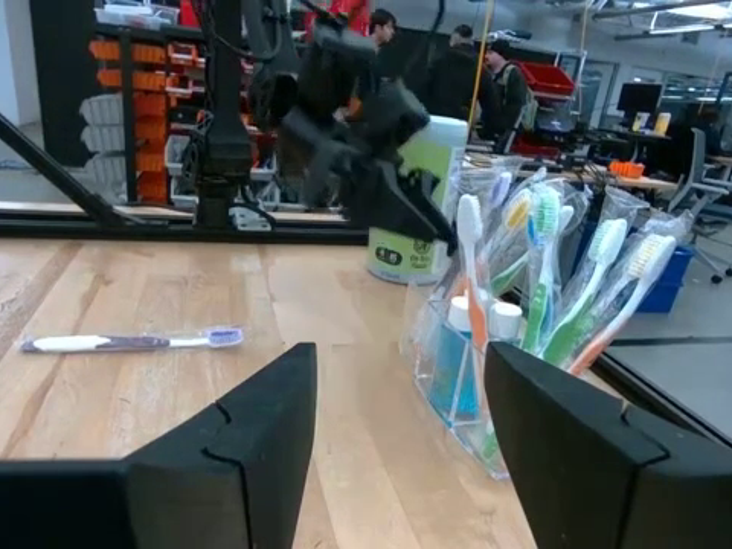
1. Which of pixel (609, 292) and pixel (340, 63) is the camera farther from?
Pixel (340, 63).
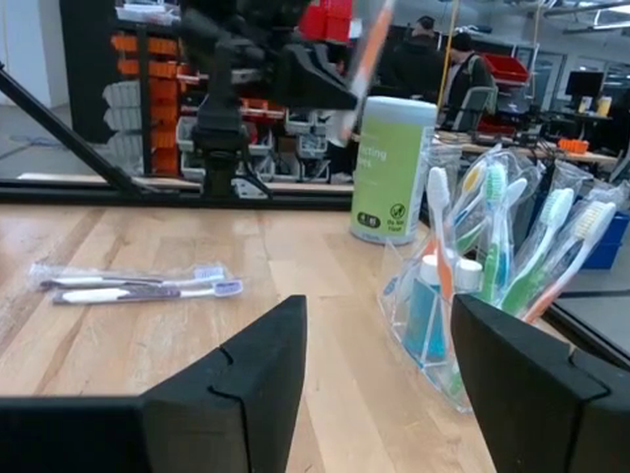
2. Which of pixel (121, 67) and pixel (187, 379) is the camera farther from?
Pixel (121, 67).
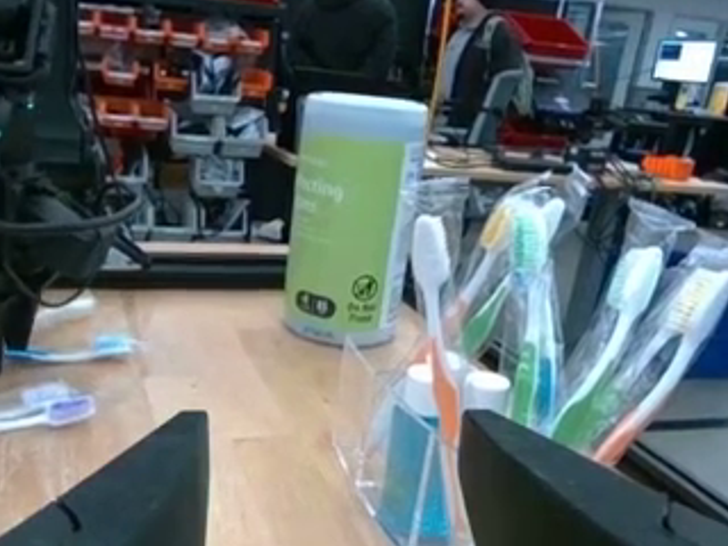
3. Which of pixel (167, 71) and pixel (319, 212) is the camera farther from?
Pixel (167, 71).
